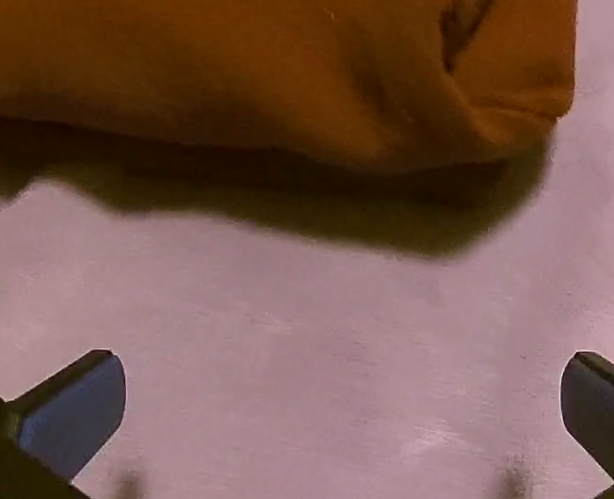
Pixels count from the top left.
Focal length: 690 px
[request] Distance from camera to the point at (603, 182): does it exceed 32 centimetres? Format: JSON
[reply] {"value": false}
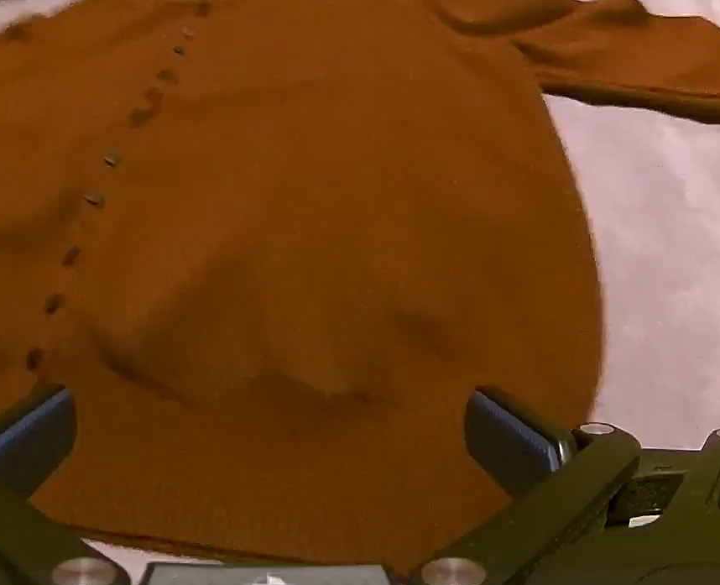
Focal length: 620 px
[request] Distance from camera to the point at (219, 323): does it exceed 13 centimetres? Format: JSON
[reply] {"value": true}
